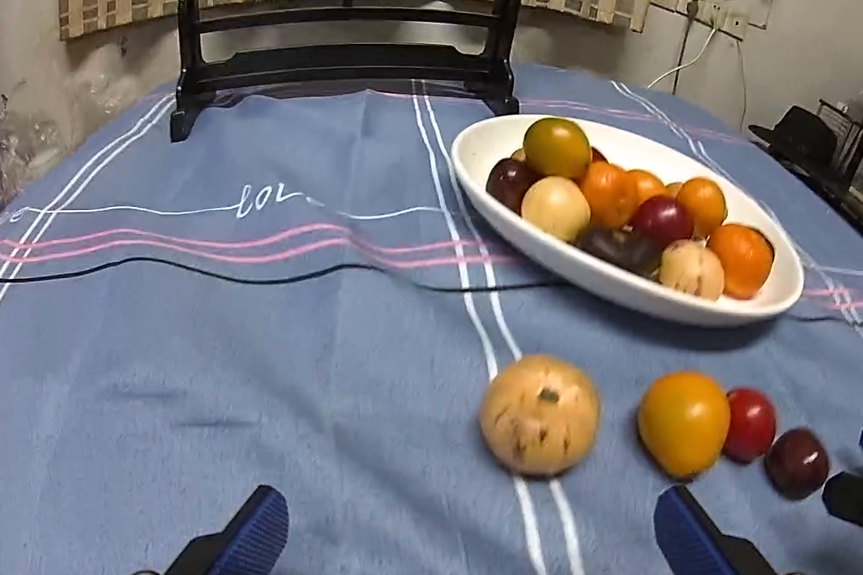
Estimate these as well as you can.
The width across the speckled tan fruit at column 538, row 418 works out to 4 cm.
